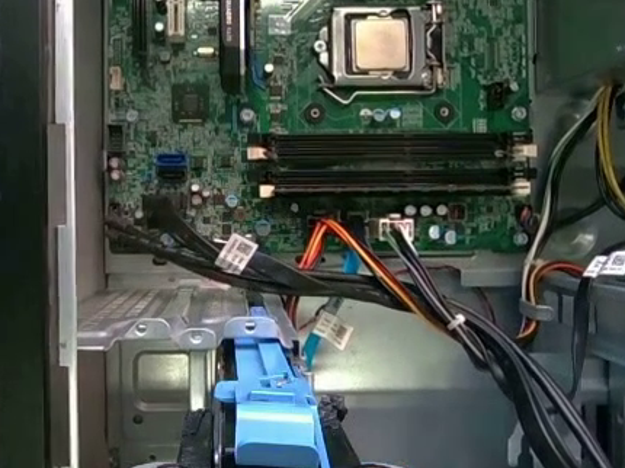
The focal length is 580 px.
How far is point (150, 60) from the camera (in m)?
0.33
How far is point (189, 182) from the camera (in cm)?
32.8
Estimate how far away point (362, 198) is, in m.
0.32
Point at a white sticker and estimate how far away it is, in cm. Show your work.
Location: (239, 247)
Edge pixels: (225, 271), (245, 239)
Span in pixels = √((245 - 225)² + (271 - 239)²) = 38 px
True span ≈ 1.8 cm
Depth = focal length · true span / span in pixels = 580 · 1.8 / 38 = 27.5 cm
